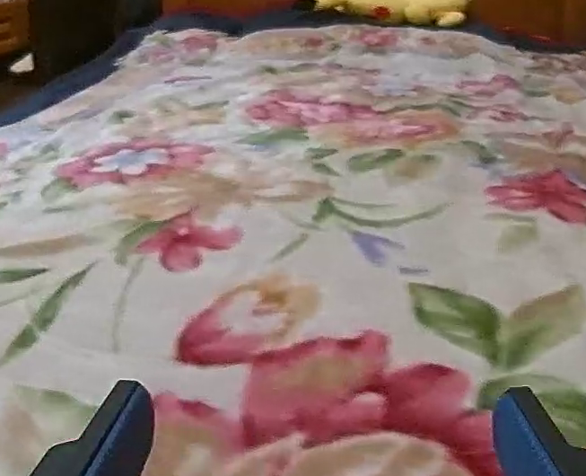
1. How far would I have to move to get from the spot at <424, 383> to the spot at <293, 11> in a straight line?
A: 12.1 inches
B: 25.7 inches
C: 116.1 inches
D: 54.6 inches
D
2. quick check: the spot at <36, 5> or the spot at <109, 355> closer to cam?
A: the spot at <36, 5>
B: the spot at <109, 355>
B
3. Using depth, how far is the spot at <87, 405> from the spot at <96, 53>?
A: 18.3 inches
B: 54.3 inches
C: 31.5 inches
B
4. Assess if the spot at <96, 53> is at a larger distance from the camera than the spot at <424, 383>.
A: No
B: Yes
B
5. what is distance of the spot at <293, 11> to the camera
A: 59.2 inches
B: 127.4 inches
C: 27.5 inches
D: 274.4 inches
A
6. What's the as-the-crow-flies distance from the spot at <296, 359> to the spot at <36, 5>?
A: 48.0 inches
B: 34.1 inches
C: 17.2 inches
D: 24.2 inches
A
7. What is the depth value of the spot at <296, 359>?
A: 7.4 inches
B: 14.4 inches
B
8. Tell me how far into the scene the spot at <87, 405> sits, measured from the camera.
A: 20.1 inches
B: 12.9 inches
B
